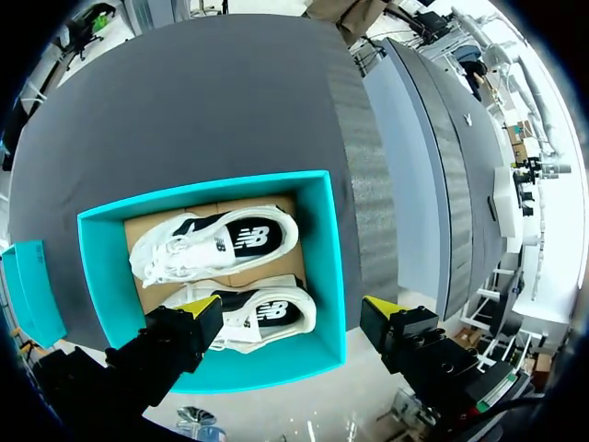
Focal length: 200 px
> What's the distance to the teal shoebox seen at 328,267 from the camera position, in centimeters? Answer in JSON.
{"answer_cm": 26.1}
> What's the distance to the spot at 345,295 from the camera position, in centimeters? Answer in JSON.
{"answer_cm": 40.1}
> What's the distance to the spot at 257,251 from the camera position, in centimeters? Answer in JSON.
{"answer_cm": 29.8}
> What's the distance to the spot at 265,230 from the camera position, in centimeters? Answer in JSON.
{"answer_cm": 30.2}
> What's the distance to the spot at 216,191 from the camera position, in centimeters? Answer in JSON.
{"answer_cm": 22.6}
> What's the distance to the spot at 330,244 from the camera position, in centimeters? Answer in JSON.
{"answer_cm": 24.4}
